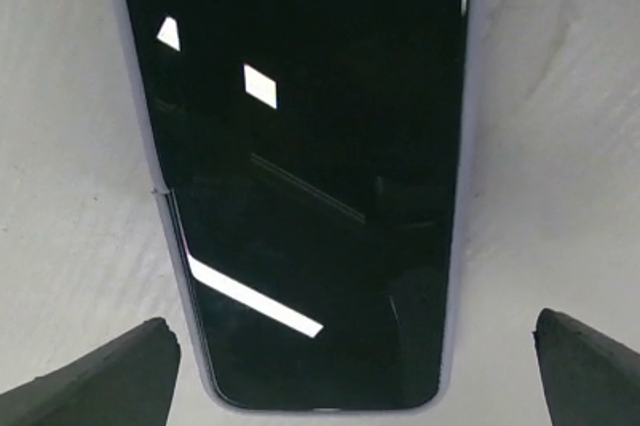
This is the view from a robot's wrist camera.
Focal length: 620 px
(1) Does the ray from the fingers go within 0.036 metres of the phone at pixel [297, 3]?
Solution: No
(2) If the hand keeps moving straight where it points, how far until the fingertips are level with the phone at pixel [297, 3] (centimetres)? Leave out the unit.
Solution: 3.9
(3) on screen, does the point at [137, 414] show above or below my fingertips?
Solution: Below
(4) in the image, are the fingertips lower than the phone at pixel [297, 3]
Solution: Yes
